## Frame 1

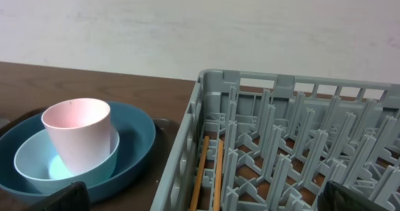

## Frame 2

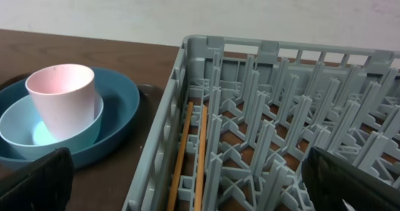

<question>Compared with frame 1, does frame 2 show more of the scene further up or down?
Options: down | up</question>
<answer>down</answer>
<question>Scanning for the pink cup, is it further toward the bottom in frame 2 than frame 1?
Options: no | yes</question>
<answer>no</answer>
